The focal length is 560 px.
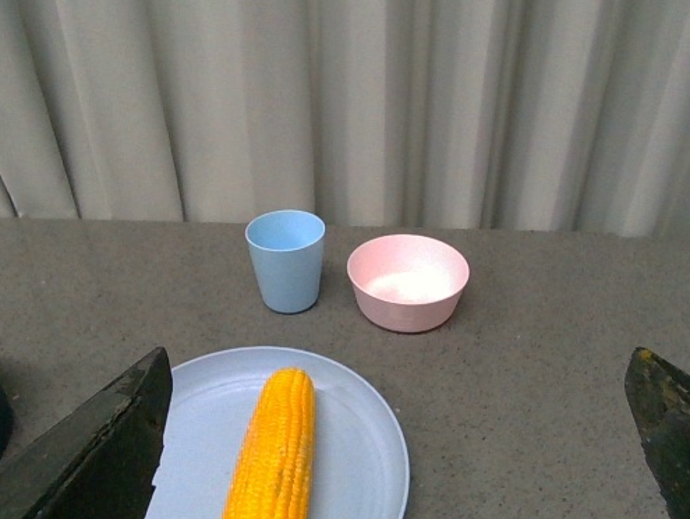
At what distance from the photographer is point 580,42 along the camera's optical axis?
58.5 cm

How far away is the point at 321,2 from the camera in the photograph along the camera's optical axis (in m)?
0.595

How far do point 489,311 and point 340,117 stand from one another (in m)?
0.284

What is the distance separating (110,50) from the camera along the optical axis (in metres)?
0.599

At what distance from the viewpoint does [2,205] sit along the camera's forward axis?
0.738 m

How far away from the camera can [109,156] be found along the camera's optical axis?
0.671m

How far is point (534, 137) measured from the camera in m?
0.657

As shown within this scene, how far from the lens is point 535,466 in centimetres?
40.6

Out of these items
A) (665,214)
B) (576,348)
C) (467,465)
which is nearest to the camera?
(467,465)

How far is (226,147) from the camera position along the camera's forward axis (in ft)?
2.186

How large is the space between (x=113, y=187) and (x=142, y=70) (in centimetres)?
16.0

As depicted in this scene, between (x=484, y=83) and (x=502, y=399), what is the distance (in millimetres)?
349

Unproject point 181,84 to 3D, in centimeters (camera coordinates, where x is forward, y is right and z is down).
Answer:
(63.4, -18.9, -20.3)

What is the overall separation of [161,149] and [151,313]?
222 millimetres

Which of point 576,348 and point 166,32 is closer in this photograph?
point 576,348

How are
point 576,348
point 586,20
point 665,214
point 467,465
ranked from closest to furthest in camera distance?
point 467,465 < point 576,348 < point 586,20 < point 665,214

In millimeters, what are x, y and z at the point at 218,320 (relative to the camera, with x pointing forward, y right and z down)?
(554, -126, 60)

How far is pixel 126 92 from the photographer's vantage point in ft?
2.056

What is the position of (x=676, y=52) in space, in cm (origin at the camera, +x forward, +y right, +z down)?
(57.9, 35.3, -22.1)

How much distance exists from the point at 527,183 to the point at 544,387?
0.987 feet

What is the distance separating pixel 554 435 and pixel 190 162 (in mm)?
509

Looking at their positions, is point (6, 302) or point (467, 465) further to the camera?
point (6, 302)

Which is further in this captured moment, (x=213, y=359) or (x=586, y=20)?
(x=586, y=20)
